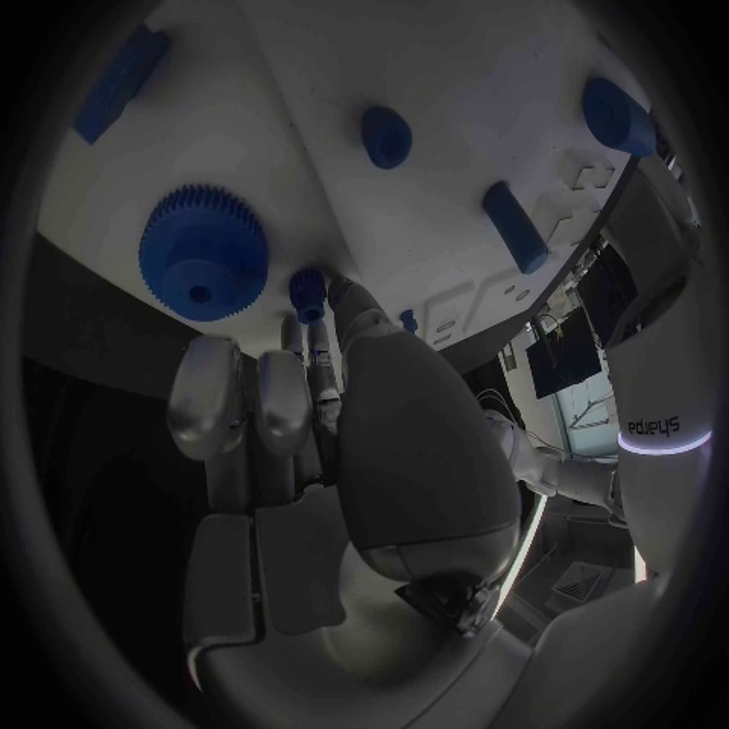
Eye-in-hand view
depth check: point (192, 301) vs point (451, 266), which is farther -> point (451, 266)
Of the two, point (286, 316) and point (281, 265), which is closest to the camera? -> point (281, 265)
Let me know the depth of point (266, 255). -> 0.086 metres
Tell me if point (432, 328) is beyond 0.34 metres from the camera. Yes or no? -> no
